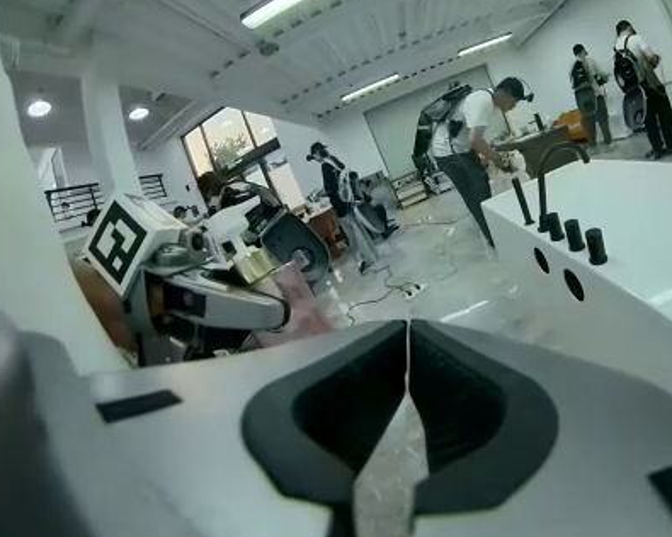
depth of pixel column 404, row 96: 4.0 m.
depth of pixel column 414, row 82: 3.8 m.
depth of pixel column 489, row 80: 3.3 m.
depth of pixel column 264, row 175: 4.9 m.
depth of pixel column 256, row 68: 2.8 m.
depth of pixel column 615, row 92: 1.7 m.
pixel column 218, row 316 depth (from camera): 0.2 m.
